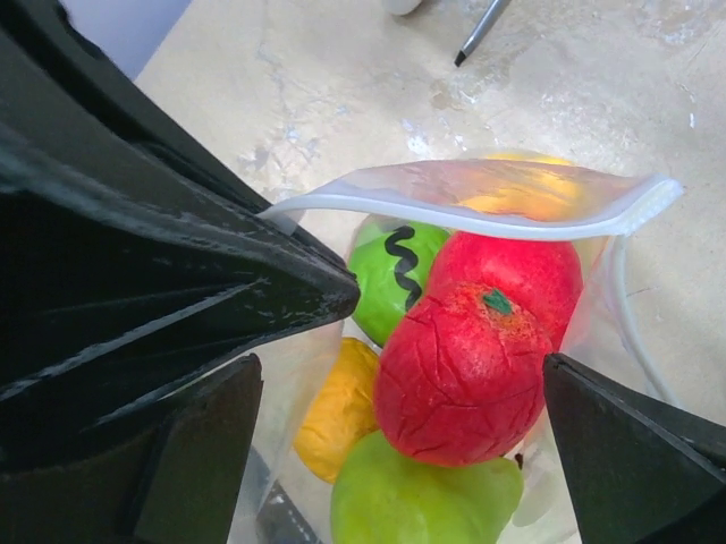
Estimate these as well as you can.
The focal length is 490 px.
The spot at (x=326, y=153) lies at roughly 396mm from the camera.
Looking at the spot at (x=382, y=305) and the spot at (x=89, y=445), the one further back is the spot at (x=382, y=305).
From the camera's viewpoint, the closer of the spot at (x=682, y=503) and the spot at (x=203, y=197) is the spot at (x=682, y=503).
